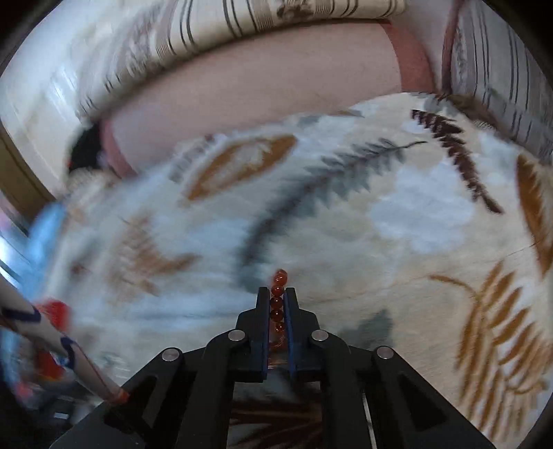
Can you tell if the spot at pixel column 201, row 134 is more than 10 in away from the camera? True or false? true
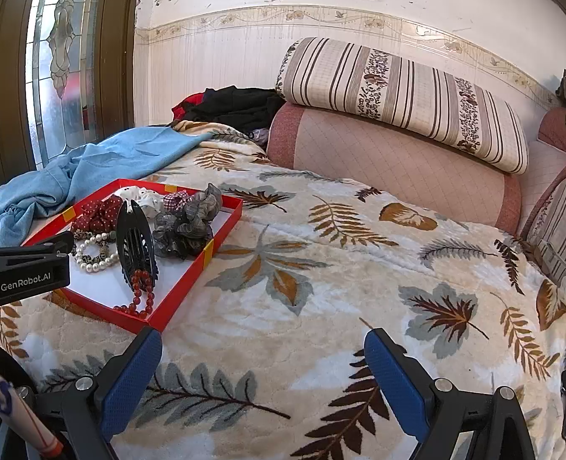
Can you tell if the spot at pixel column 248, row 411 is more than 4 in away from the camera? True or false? true
